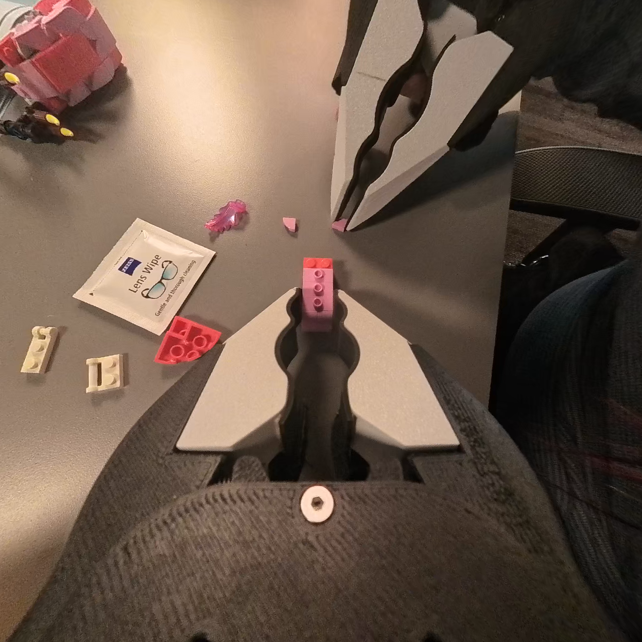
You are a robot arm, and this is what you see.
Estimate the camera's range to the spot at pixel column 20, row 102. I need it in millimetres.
171 mm.

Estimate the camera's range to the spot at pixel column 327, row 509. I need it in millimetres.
52 mm.

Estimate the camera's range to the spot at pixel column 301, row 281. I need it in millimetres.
157 mm.

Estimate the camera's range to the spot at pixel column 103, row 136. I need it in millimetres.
171 mm.

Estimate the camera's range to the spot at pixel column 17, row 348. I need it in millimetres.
132 mm.

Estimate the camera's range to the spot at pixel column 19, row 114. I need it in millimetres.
169 mm.

